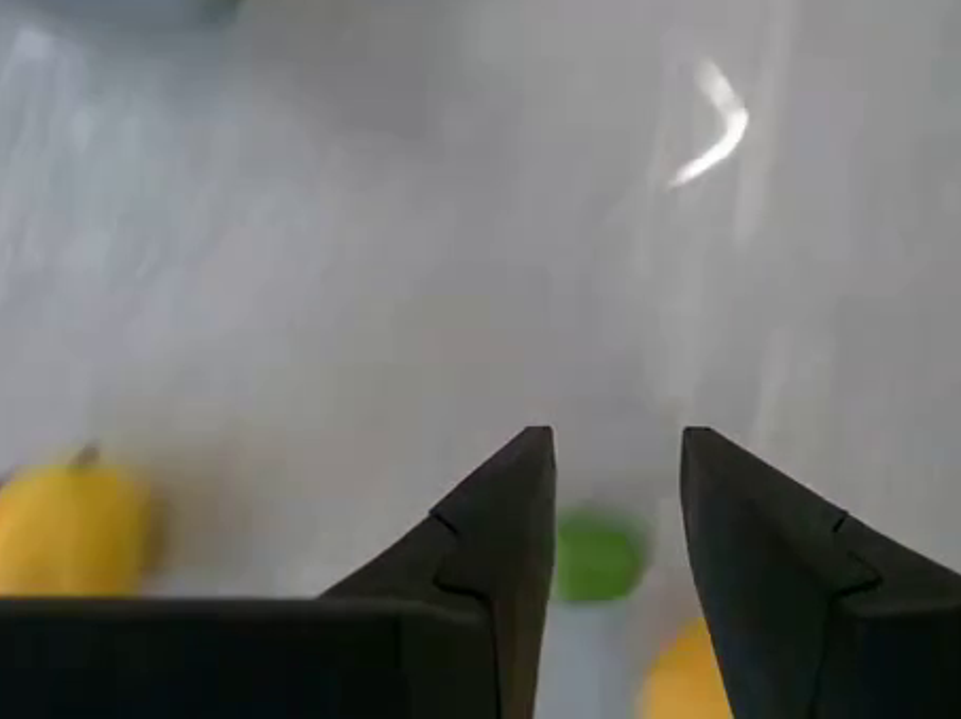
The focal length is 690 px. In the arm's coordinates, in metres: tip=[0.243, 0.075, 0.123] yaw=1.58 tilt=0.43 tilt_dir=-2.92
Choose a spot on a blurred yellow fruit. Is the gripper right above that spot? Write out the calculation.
Blurred yellow fruit: pixel (58, 533)
Where the gripper would land: (629, 425)
Error right in the picture ≈ -0.173 m
Error up in the picture ≈ -0.032 m
Picture right, in the arm's axes = (cos(yaw), sin(yaw)) = (cos(1.58), sin(1.58)) = (-0.009, 1.000)
Picture up, in the arm's axes = (-sin(yaw), cos(yaw)) = (-1.000, -0.009)
Move = error right * picture right + error up * picture up = -0.173 * (-0.009, 1.000) + (-0.032) * (-1.000, -0.009) = (0.034, -0.173) m
Target = tip + move = (0.243, 0.075) + (0.034, -0.173) = (0.277, -0.098) m
Distance to move = sqrt(0.034^2 + (-0.173)^2) = 0.176 m
Lined up (within 0.02 m)? 0.176 >= 0.02, so no
